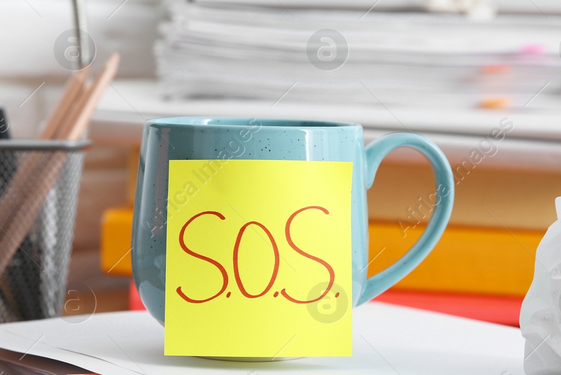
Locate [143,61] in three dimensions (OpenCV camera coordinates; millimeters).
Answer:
(-154, -142, 985)

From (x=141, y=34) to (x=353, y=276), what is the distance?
58cm

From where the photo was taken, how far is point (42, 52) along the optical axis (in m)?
0.89

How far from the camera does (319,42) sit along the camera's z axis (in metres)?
0.80

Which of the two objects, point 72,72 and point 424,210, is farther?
point 72,72

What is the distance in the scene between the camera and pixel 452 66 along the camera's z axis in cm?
81

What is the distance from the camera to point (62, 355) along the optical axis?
0.45m

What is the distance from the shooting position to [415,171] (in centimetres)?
77

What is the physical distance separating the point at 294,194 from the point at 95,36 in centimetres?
55

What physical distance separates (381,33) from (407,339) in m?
0.37

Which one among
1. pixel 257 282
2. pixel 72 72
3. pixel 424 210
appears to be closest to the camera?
pixel 257 282

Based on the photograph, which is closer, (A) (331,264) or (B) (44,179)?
(A) (331,264)

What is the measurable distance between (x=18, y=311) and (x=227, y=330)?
245 mm

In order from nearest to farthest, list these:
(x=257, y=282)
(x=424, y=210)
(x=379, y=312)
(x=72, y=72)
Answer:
1. (x=257, y=282)
2. (x=379, y=312)
3. (x=424, y=210)
4. (x=72, y=72)

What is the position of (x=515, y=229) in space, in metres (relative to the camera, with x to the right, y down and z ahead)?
(0.20, 0.04, 0.77)

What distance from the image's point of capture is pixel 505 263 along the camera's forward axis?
741 mm

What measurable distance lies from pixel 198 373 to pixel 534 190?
42 centimetres

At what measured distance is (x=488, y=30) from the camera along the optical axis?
0.83 metres

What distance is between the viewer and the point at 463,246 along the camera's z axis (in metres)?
0.75

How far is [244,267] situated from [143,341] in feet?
0.28

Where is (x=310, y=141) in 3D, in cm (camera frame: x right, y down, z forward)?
(2, -2, 47)

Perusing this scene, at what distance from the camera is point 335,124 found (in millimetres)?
501

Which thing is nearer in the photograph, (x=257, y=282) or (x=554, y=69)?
(x=257, y=282)
